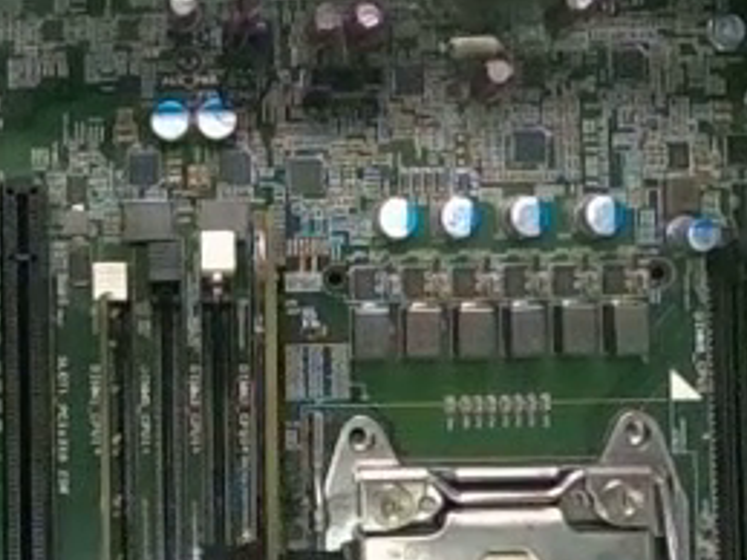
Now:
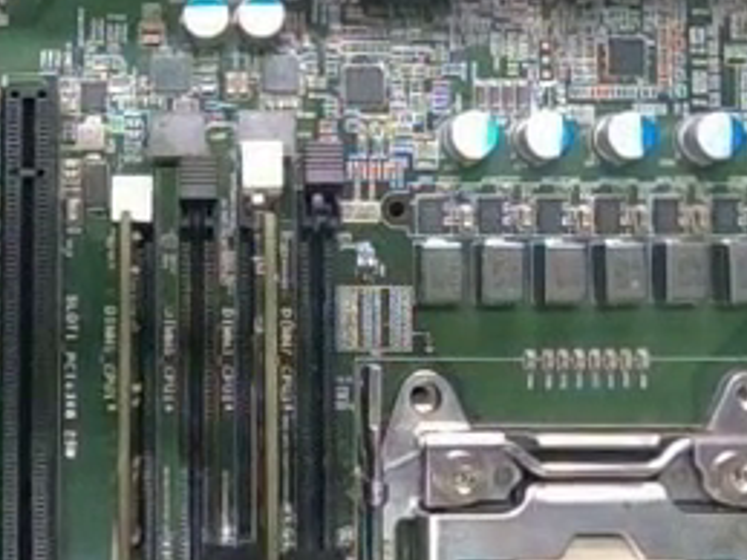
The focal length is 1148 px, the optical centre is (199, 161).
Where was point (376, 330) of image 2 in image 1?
[319, 382]
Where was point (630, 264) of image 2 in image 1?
[531, 323]
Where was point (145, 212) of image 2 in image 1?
[122, 291]
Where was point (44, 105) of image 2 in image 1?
[36, 199]
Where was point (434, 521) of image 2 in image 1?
[369, 543]
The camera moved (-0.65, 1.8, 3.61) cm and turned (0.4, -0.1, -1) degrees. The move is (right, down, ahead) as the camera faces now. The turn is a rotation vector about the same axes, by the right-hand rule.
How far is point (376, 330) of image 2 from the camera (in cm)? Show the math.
Match in image 1: (319, 382)
Lens distortion: small
Corrected for the turn = (319, 382) rotated by (-0.4, 0.1, 1) degrees = (317, 392)
Parallax in y = 392 - 330 = 62 px
Pixels from centre = 392 - 161 = 231 px
Depth = (focal length × move down - pixels from centre × move ahead) / parallax = (1148 × 1.8 - 231 × 3.61) / 62 = (2066.4 - 833.91) / 62 = 1232.49 / 62 = 19.9 cm
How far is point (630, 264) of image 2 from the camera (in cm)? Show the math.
Match in image 1: (531, 323)
Lens distortion: small
Corrected for the turn = (531, 323) rotated by (-0.4, 0.1, 1) degrees = (531, 337)
Parallax in x = 531 - 630 = -99 px
Pixels from centre = 531 - 199 = 332 px
Depth = (focal length × move right - pixels from centre × move ahead) / parallax = (1148 × (-0.65) - 332 × 3.61) / (-99) = (-746.2 - 1198.52) / (-99) = -1944.72 / (-99) = 19.6 cm
